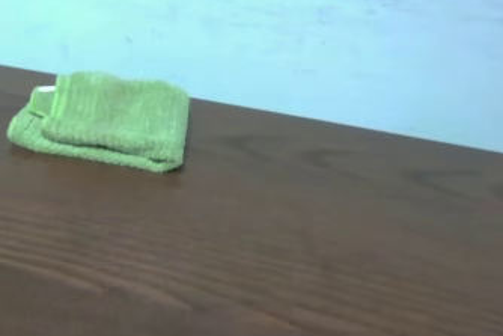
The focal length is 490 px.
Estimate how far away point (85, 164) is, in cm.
46.6
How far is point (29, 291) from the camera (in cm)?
32.6
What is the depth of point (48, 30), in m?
0.658
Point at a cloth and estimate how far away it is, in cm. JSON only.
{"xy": [104, 118], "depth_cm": 48.3}
